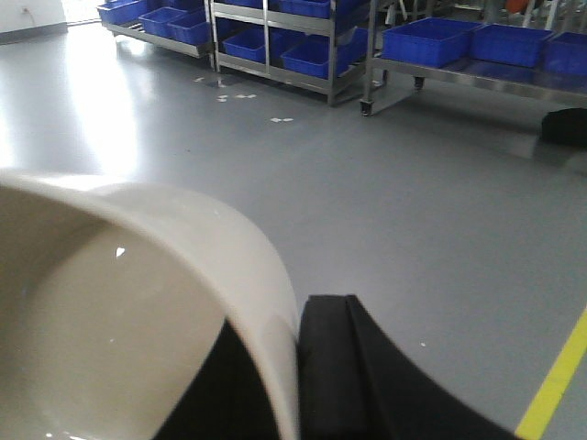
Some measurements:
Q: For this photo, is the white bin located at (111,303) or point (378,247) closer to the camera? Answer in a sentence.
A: I'd say the white bin located at (111,303).
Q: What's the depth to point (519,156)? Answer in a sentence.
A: I'd estimate 2.38 m.
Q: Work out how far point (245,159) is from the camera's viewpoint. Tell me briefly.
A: 2.48 m.
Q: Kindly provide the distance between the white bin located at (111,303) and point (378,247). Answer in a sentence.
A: It's about 1.65 m.
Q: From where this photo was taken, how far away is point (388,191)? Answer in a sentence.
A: That's 2.14 m.
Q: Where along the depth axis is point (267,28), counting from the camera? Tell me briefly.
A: About 3.25 m from the camera.
